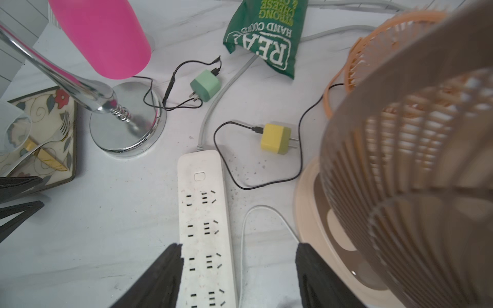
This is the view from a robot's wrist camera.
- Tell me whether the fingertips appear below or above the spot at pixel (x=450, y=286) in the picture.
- The fingertips appear above the spot at pixel (x=450, y=286) in the picture.
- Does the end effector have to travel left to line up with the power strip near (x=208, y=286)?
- Yes.
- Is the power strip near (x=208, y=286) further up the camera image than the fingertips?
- No.
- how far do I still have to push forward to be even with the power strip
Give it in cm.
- 7.9 centimetres along the approach axis.
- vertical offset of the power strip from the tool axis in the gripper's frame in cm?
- The power strip is 17.9 centimetres down.
